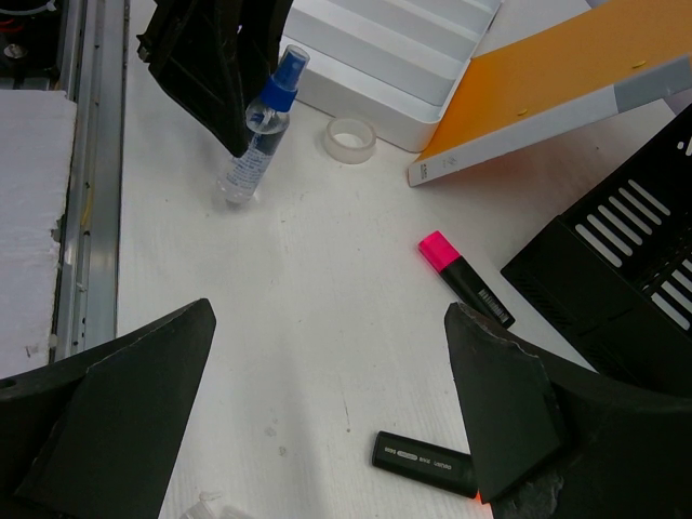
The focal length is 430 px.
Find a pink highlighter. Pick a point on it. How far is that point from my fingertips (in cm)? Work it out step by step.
Where the fingertips would meet: at (328, 313), depth ≈ 14.9 cm
Pink highlighter: at (438, 251), depth ≈ 37.6 cm
Ahead = object depth − fingertip depth = 37.6 − 14.9 = 22.7 cm
Right of the fingertips ≈ 8.8 cm
Down from the fingertips ≈ -2.9 cm
Straight-line distance = √(ahead² + right² + down²) = √(22.7² + 8.8² + (-2.9)²) = 24.5 cm
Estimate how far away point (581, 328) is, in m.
0.353
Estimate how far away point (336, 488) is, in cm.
28.3
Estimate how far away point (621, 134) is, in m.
0.539
